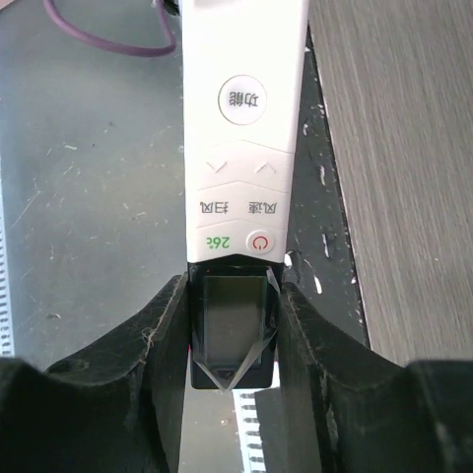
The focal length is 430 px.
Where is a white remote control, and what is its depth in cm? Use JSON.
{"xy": [242, 33], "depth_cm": 9.7}
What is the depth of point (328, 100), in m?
0.345
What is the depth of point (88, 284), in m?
0.484
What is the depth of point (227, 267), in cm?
12.4
